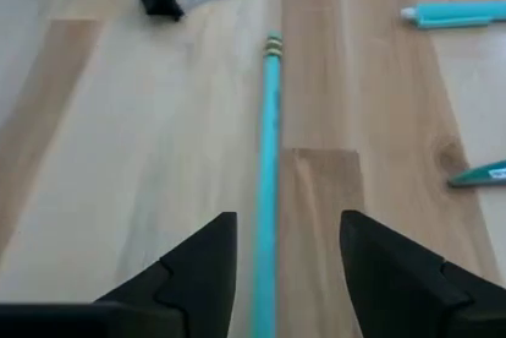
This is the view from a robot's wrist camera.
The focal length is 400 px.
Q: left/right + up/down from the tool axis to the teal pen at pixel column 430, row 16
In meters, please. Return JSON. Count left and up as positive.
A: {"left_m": -0.081, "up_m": 0.056}
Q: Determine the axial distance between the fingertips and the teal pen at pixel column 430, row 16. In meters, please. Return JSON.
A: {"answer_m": 0.123}
